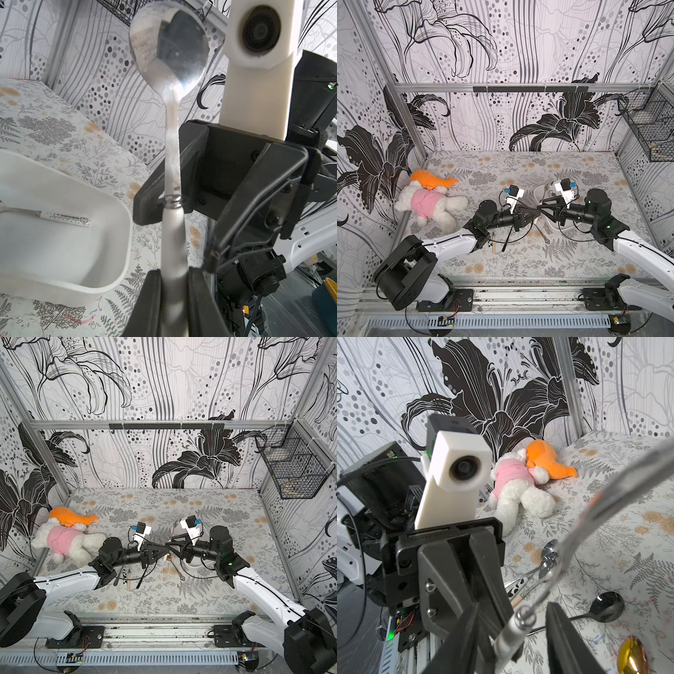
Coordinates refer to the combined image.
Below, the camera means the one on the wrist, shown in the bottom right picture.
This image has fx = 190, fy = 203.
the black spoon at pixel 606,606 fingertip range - 25.0 centimetres
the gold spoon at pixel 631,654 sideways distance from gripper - 14.6 centimetres to the right
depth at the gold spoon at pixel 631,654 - 23.3 centimetres
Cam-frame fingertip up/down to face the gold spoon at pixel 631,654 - down
